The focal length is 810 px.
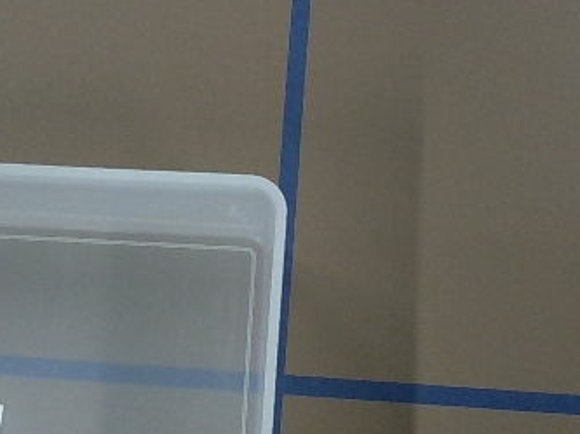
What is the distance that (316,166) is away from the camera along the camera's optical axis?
0.430m

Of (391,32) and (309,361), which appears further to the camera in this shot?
(391,32)

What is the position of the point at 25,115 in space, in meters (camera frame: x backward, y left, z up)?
(-0.434, 0.140, 0.053)

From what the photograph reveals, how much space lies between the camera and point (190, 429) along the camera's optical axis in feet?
1.333

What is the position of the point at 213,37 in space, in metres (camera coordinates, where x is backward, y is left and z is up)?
(-0.442, 0.041, 0.097)

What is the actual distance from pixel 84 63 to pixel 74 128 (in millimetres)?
36

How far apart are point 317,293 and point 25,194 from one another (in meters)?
0.152

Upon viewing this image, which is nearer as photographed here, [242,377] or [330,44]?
[242,377]

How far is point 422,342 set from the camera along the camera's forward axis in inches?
16.31

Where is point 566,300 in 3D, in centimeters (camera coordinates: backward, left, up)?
(-41.8, -14.4, -4.4)

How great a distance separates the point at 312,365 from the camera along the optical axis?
412 mm

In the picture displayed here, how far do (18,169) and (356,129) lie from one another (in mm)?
182

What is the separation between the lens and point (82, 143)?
432 millimetres

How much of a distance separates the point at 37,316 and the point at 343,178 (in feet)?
0.570

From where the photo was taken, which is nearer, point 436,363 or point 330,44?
point 436,363

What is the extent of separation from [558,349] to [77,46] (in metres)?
0.300

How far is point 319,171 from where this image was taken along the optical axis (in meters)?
0.430

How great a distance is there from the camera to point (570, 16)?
1.460 ft

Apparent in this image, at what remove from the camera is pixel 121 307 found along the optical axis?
0.417 meters

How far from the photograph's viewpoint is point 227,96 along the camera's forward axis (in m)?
0.436

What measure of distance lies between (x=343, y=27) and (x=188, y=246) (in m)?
0.145
